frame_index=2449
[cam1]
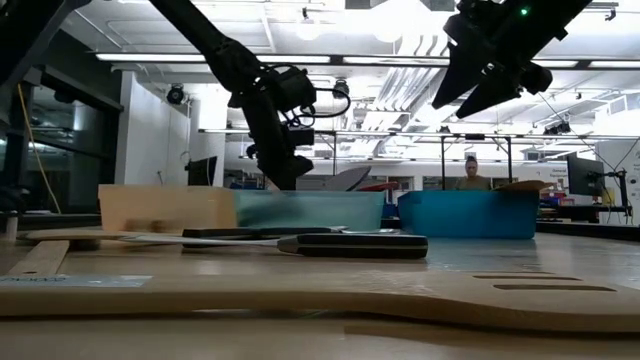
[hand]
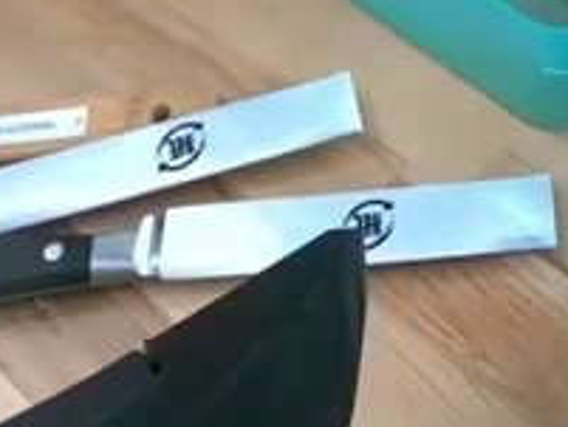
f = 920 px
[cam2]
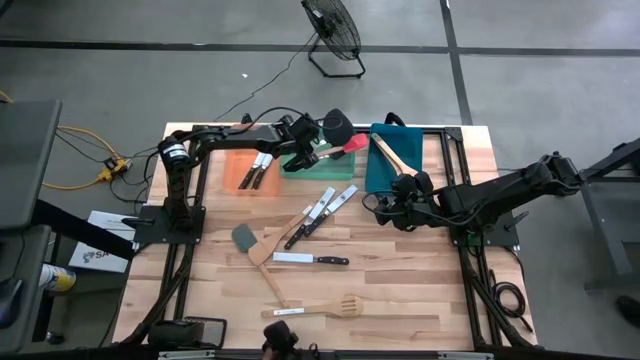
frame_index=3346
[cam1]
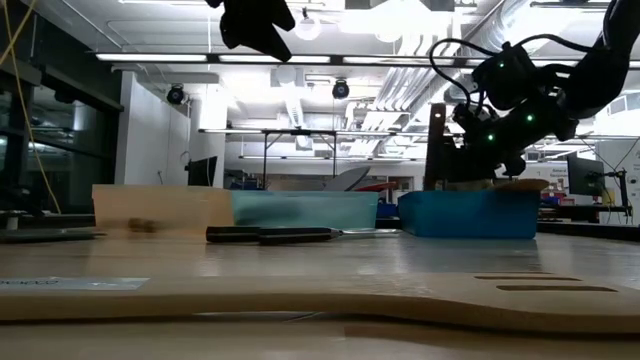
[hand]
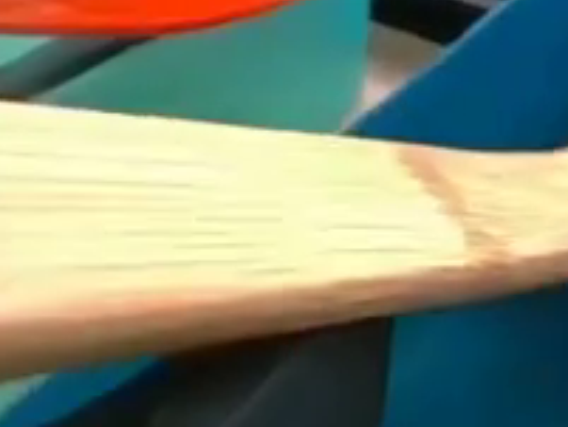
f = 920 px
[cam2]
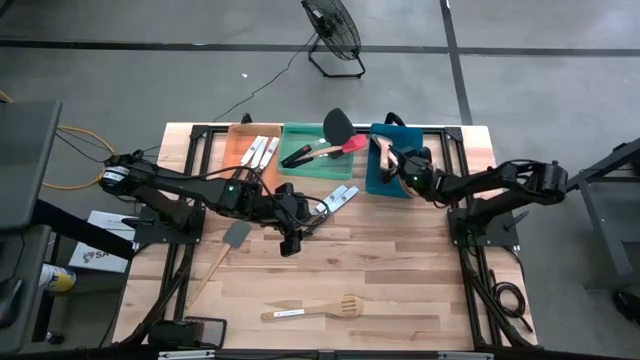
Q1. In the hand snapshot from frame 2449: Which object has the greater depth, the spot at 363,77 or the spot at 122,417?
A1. the spot at 363,77

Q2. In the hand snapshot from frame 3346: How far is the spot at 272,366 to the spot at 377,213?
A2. around 3.1 cm

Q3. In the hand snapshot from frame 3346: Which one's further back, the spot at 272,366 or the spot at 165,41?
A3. the spot at 165,41

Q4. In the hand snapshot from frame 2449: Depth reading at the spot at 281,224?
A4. around 30.9 cm

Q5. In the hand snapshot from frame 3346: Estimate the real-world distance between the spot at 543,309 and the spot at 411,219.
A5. around 12.5 cm

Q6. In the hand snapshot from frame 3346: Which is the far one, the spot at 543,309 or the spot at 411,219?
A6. the spot at 543,309

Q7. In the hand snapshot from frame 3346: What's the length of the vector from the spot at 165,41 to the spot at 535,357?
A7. around 11.0 cm

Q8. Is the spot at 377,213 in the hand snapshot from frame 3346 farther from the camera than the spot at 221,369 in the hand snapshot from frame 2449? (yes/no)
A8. yes

